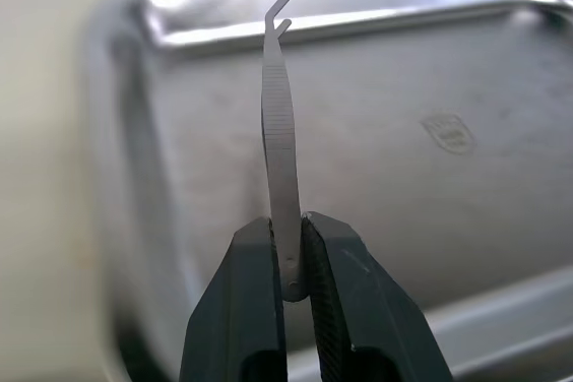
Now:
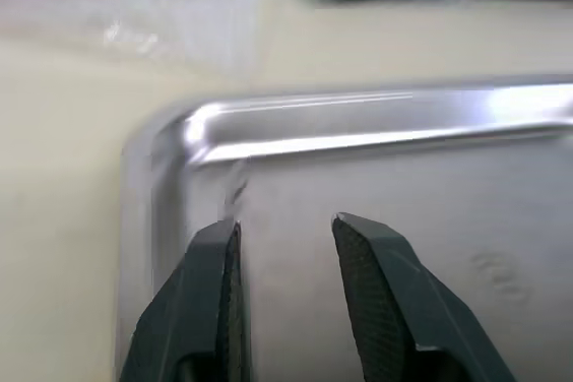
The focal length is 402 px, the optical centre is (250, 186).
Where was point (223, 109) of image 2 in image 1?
out of view
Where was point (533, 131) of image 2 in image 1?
[487, 10]
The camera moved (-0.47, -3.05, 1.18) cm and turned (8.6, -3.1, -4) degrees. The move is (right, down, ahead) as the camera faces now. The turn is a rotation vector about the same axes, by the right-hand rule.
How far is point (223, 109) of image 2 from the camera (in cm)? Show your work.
Match in image 1: out of view, so can't triangulate
Depth ≈ 21.0 cm
